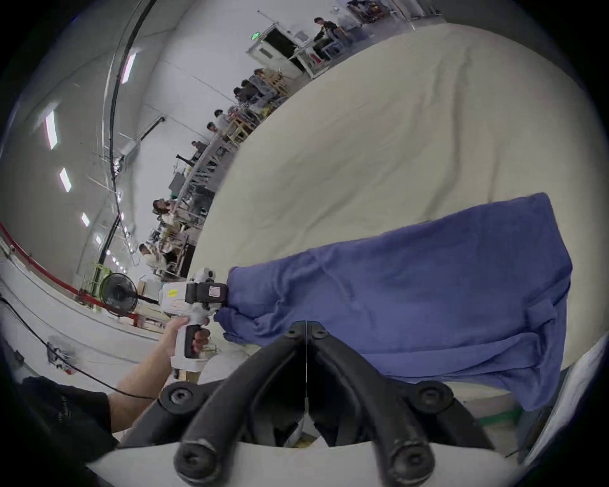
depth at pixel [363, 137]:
33 centimetres
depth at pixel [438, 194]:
19 centimetres
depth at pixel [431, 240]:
18 centimetres
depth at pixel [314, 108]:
60 centimetres
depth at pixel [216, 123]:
362 centimetres
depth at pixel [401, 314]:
18 centimetres
